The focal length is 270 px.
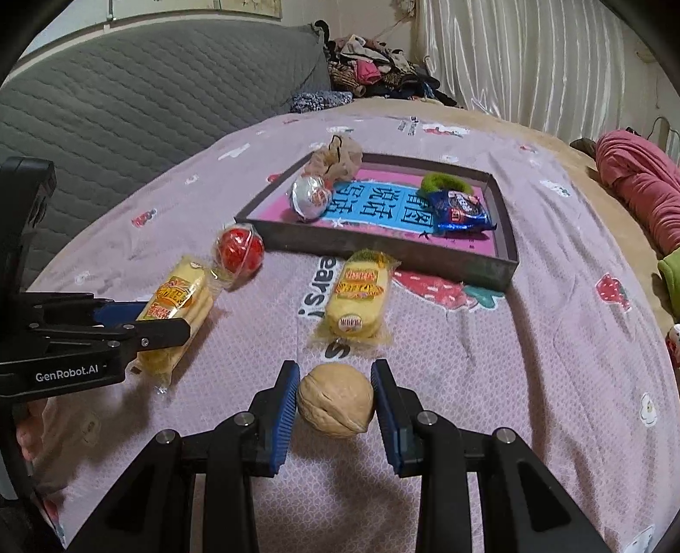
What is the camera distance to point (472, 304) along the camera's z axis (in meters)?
0.208

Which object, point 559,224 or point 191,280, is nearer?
point 191,280

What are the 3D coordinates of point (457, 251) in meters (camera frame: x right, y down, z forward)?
(0.103, -0.023, 0.217)

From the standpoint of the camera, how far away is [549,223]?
29.4cm

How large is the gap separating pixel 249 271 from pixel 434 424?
21.5 cm

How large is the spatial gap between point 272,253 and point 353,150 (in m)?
0.207

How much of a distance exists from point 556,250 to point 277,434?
13.82 inches

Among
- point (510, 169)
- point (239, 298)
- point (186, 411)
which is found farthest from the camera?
point (510, 169)

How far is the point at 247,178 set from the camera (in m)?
0.434

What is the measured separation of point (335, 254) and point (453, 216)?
13.6 centimetres

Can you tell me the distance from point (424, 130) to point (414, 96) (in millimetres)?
1223

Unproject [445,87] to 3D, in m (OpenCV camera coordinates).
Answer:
(0.904, -1.658, 1.743)

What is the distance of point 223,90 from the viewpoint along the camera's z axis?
2.370 feet

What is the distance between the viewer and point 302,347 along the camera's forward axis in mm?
185

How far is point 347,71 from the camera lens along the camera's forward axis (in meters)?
1.371

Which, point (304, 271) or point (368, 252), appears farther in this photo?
point (304, 271)

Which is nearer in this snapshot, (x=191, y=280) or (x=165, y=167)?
(x=191, y=280)

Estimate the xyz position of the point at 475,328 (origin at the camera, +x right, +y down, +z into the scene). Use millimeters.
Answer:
(106, 39, 187)

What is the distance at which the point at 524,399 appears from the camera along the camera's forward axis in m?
0.134

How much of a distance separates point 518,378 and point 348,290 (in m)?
0.141

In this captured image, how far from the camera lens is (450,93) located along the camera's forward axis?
1.761m

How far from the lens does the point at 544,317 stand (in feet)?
0.586

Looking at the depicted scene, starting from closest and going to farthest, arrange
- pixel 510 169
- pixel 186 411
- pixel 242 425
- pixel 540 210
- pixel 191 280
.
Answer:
1. pixel 242 425
2. pixel 186 411
3. pixel 191 280
4. pixel 540 210
5. pixel 510 169
